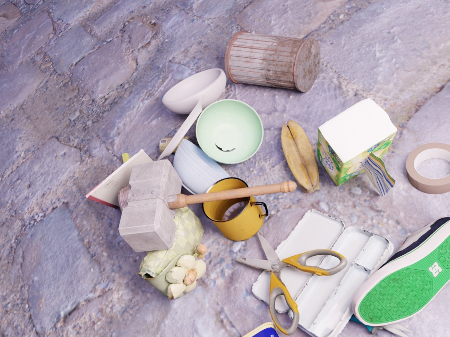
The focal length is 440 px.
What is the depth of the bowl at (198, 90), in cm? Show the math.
Edge pixels: (164, 105), (226, 75)
True span across the view ≈ 17.7 cm
Span in the image = sqrt((226 - 164)^2 + (105 - 75)^2) = 69 px
Depth = focal length * true span / span in the image = 440 * 17.7 / 69 = 112.9 cm
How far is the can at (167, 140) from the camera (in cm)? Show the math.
Edge pixels: (158, 143), (192, 140)
True span across the view ≈ 8.4 cm
Span in the image = sqrt((192 - 158)^2 + (143 - 140)^2) = 34 px
Depth = focal length * true span / span in the image = 440 * 8.4 / 34 = 108.7 cm
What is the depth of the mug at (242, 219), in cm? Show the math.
Edge pixels: (212, 185), (257, 232)
True span across the view ≈ 13.0 cm
Span in the image = sqrt((257 - 212)^2 + (232 - 185)^2) = 65 px
Depth = focal length * true span / span in the image = 440 * 13.0 / 65 = 88.0 cm
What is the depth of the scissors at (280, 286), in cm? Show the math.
Edge pixels: (339, 253), (279, 330)
True span across the view ≈ 17.4 cm
Span in the image = sqrt((339 - 279)^2 + (330 - 253)^2) = 98 px
Depth = focal length * true span / span in the image = 440 * 17.4 / 98 = 78.1 cm
